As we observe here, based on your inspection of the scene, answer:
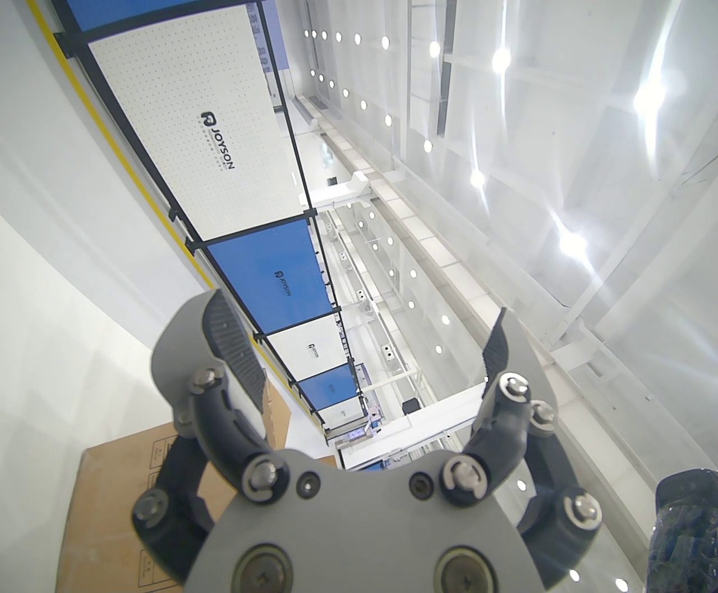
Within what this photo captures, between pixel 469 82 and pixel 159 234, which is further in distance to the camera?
pixel 469 82

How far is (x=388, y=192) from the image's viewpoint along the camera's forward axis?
10424 mm

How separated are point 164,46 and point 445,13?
7862 mm

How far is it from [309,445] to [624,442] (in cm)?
616.7

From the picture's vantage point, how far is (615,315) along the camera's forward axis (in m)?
4.895

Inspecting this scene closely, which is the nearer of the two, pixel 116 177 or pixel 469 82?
pixel 116 177

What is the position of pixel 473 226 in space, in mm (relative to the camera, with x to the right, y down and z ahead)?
(3002, -1980, 7520)

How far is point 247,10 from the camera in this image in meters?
1.485

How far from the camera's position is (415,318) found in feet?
31.359

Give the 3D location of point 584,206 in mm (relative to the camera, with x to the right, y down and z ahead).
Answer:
(4147, -1713, 4909)

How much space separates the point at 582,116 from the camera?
4419 mm

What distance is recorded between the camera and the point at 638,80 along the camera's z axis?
3.447 metres

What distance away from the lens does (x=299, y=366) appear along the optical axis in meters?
4.120

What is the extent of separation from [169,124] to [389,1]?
971.8 centimetres

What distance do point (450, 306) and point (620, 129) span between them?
5400 mm

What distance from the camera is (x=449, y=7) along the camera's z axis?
5.881 m

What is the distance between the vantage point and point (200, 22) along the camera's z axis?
145.1 cm

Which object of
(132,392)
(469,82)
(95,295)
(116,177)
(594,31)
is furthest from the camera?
(469,82)

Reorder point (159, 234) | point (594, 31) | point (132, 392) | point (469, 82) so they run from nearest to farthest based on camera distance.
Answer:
point (132, 392), point (159, 234), point (594, 31), point (469, 82)

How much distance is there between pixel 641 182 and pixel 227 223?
5994mm

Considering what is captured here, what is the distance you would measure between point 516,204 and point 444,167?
2760 millimetres

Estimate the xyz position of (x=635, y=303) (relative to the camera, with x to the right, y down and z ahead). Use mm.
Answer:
(4803, 129, 4499)

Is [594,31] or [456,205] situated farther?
[456,205]
